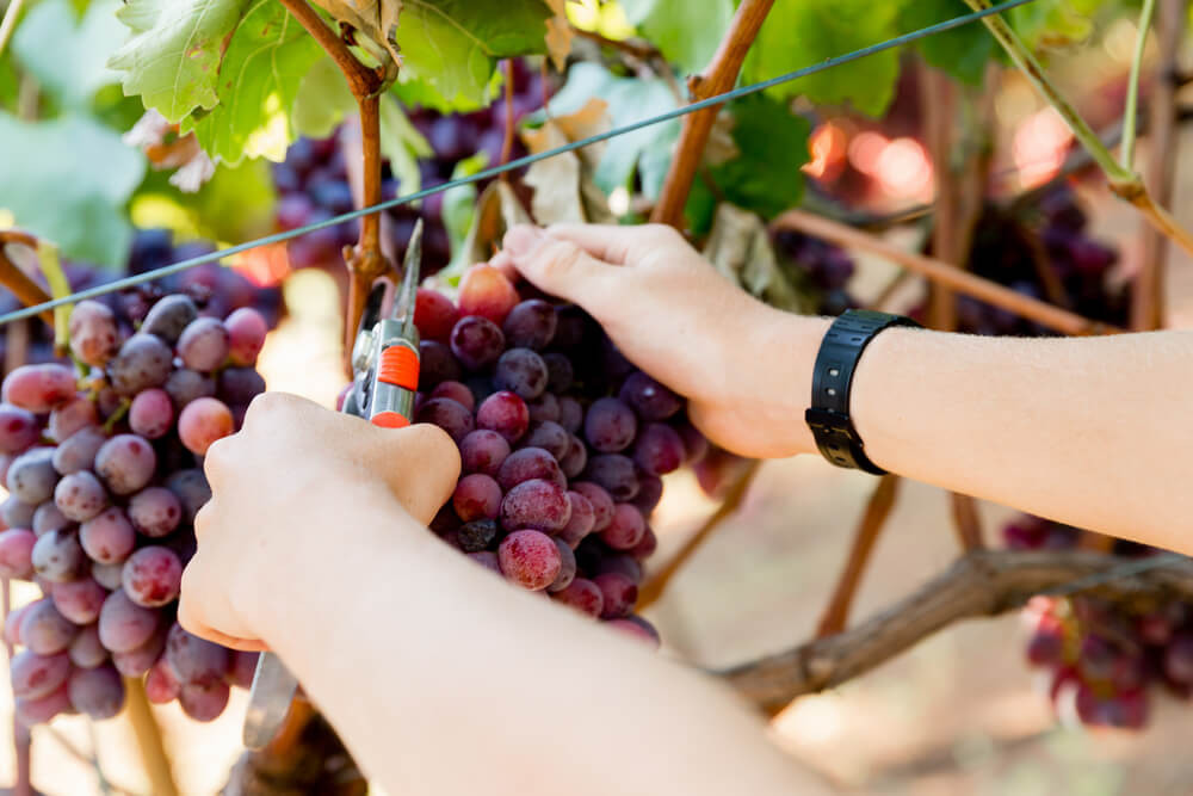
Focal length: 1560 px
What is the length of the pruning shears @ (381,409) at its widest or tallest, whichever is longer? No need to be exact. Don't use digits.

nineteen centimetres

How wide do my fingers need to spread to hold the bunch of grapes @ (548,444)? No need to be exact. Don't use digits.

ten centimetres

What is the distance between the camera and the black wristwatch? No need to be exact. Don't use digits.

sixty centimetres

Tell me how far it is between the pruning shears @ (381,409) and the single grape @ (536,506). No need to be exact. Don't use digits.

six centimetres

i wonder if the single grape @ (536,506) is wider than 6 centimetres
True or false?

false

